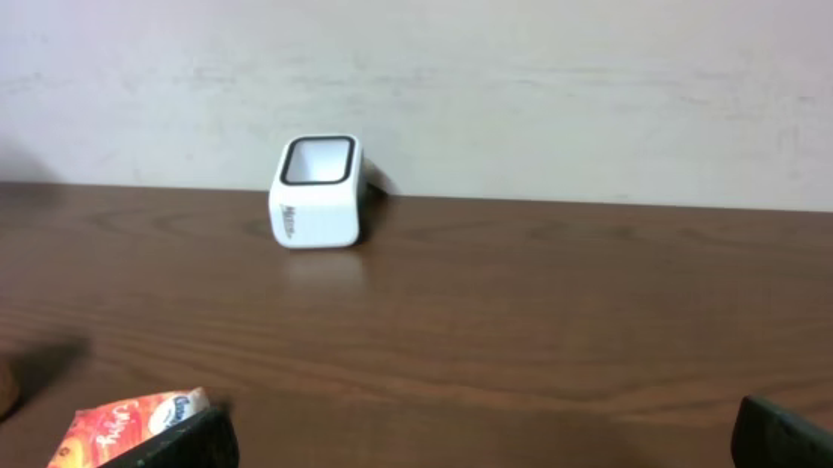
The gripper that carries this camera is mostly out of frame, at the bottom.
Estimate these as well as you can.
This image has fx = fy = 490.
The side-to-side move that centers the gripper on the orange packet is 8 inches left.
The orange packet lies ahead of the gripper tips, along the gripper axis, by 5 inches.
